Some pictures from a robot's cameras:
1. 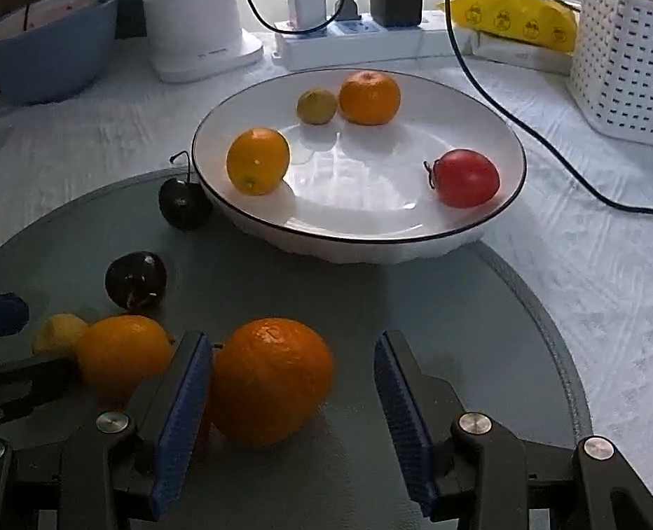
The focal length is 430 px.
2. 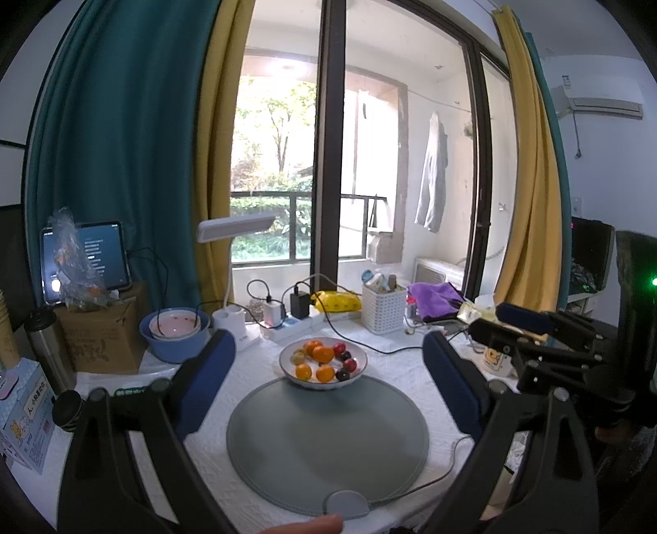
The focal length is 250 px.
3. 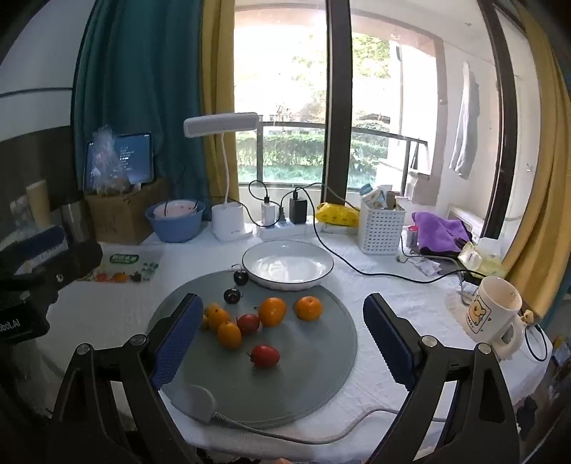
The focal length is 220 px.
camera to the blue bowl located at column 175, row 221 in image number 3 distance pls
18.6 inches
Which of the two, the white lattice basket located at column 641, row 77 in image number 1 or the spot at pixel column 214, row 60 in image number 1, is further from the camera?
The spot at pixel column 214, row 60 in image number 1
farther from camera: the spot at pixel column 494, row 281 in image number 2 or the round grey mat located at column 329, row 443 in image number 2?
The spot at pixel column 494, row 281 in image number 2
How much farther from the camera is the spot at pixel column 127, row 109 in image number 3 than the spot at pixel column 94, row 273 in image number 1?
11.7 inches
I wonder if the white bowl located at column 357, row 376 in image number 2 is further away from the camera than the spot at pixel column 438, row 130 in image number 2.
No
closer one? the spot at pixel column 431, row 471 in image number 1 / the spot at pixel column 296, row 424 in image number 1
The spot at pixel column 431, row 471 in image number 1
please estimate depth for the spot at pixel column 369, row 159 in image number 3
81.8 inches
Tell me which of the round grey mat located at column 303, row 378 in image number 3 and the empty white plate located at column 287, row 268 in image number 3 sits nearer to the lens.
The round grey mat
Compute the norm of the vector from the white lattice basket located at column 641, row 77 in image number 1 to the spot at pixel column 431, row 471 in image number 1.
12.1 inches
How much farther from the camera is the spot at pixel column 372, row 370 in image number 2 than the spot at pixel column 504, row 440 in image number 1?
16.2 inches
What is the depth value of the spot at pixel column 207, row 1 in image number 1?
12.8 inches
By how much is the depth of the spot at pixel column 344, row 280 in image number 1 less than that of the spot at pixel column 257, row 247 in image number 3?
11.1 inches
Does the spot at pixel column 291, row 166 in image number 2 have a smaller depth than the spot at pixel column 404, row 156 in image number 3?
Yes
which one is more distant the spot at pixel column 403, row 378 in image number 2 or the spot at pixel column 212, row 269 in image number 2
The spot at pixel column 212, row 269 in image number 2
